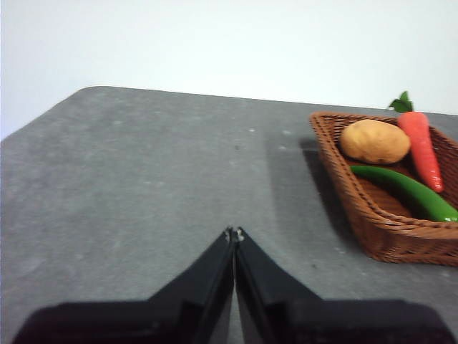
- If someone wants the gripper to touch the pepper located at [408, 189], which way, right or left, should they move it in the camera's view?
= right
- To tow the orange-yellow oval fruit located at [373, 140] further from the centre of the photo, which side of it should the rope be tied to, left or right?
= right
